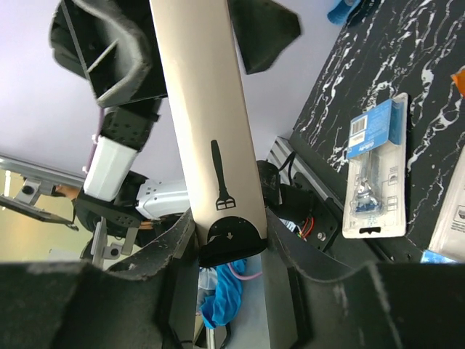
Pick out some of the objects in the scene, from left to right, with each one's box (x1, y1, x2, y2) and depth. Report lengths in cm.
blue cloth: [201, 260, 246, 329], 67.3 cm
blister pack: [342, 93, 408, 238], 36.9 cm

